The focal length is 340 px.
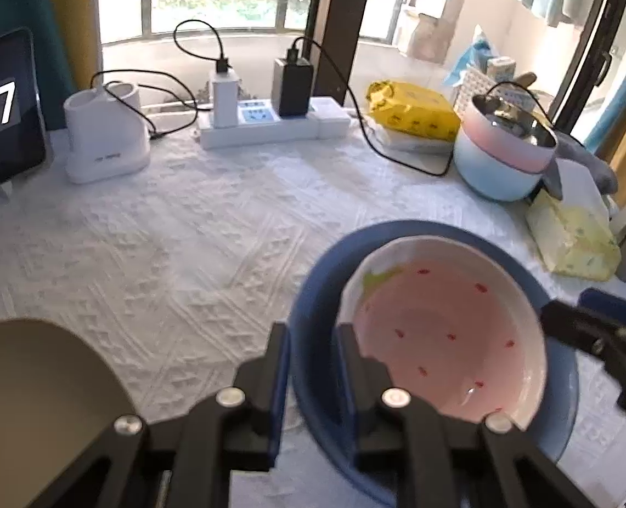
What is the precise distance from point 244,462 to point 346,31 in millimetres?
550

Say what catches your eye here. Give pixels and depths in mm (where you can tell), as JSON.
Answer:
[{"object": "cream plate", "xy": [20, 423]}, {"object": "blue plate", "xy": [311, 292], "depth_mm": 153}]

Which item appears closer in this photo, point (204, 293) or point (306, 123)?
point (204, 293)

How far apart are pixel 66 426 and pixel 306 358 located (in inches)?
6.43

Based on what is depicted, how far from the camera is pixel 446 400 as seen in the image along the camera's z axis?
0.554 ft

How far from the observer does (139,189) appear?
0.293 metres

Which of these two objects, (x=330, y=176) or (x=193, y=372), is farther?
(x=330, y=176)

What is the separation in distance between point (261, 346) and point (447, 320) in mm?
121

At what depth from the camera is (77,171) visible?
11.15 inches

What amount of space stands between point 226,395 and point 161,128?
0.377m

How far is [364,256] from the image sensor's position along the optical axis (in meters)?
0.174

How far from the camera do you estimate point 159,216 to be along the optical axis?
27.5 centimetres

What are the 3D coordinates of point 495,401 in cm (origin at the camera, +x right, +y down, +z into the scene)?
(9.9, 8.0, 15.0)

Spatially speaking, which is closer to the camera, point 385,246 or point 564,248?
point 385,246

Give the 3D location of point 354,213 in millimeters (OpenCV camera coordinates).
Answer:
(39, -39, 317)

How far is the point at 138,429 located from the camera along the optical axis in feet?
0.210

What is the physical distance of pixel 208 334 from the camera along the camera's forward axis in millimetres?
214

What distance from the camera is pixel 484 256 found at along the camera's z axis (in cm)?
16.9
